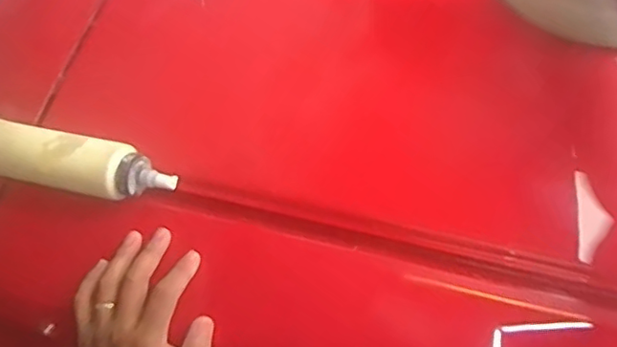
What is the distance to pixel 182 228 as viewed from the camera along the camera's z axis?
1.864 feet

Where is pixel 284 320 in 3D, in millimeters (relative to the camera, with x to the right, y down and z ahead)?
(-21, 131, 531)

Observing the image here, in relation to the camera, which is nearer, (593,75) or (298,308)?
(298,308)

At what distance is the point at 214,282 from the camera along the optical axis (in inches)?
21.27

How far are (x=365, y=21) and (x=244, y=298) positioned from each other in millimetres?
325

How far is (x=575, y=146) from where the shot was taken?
613 mm

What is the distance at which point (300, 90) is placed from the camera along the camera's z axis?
0.62m

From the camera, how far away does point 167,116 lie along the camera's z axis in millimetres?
625

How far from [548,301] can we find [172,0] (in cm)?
52.9

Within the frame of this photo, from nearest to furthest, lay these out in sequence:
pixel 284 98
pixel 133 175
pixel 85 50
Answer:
pixel 133 175
pixel 284 98
pixel 85 50

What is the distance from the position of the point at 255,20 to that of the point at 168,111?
142mm

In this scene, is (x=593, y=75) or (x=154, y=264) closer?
(x=154, y=264)

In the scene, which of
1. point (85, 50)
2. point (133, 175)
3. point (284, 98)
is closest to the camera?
point (133, 175)

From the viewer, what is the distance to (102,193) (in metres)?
0.56

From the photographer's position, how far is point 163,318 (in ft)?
1.71

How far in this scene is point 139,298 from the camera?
532 millimetres

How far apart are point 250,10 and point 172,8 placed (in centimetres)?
9.8

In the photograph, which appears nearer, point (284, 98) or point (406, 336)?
point (406, 336)

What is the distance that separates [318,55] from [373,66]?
61 millimetres

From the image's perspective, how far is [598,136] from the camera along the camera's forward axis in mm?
608

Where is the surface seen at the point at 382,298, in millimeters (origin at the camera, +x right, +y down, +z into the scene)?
(66, 112, 525)

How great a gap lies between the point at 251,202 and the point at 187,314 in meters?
0.12

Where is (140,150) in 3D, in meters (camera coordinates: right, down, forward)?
(-0.167, -0.023, 0.602)
